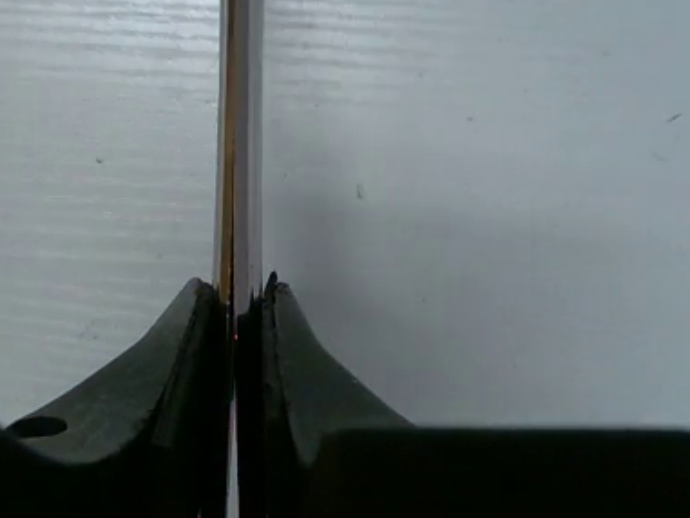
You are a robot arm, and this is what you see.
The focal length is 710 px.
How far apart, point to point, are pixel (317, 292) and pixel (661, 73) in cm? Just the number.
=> 11.1
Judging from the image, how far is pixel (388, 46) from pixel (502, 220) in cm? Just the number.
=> 5.7
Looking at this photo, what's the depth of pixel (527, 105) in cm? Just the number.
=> 19.7
